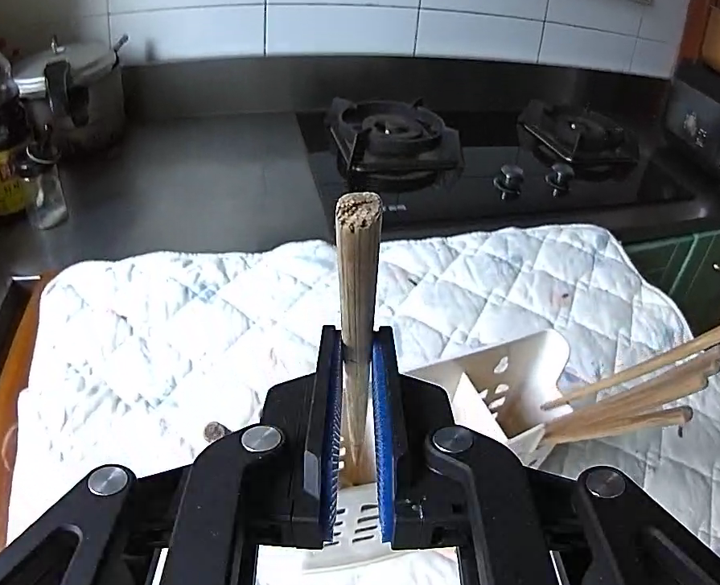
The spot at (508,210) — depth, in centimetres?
About 74.7 cm
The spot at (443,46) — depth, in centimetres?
About 99.3 cm
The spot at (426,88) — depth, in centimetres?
About 102.5 cm
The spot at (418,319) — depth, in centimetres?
About 51.4 cm
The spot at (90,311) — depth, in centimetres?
About 47.8 cm
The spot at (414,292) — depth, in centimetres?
About 54.6 cm
